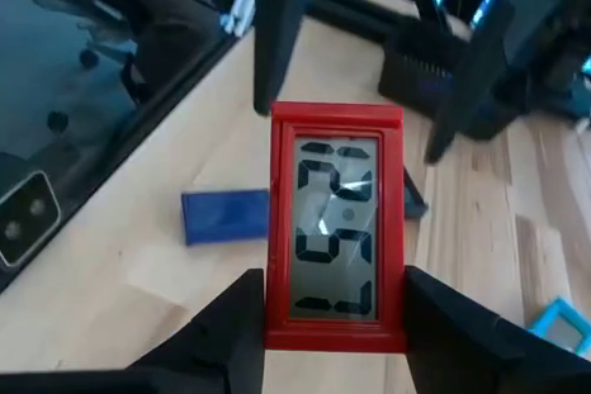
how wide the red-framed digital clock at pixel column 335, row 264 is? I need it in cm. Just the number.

3.4

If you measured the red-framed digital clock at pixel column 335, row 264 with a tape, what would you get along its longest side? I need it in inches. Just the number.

2.4

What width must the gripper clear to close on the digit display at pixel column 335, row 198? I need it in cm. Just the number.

2.2

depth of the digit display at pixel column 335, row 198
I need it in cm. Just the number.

10.6

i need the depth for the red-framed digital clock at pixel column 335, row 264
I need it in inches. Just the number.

4.1

